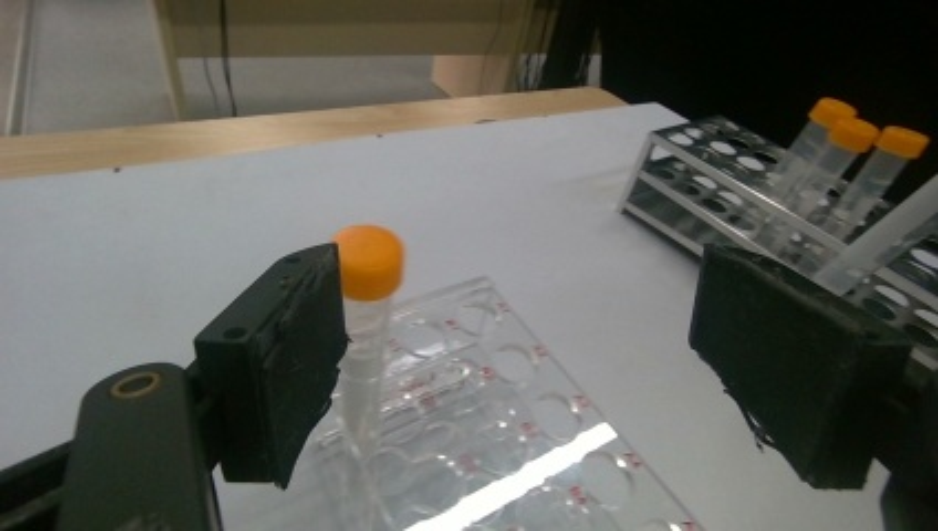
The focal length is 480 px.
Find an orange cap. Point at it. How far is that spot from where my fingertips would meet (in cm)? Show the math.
Where the fingertips would meet: pixel (511, 274), depth: about 11.2 cm
Orange cap: pixel (370, 244), depth: about 13.1 cm
Forward = object depth - fingertip depth = 13.1 - 11.2 = 1.9 cm
Right of the fingertips: about -3.7 cm
Down from the fingertips: about -0.8 cm
Total distance = sqrt(forward^2 + right^2 + down^2) = sqrt(1.9^2 + (-3.7)^2 + (-0.8)^2) = 4.2 cm
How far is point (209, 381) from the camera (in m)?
0.065
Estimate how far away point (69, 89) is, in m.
1.751
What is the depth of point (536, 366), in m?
0.176
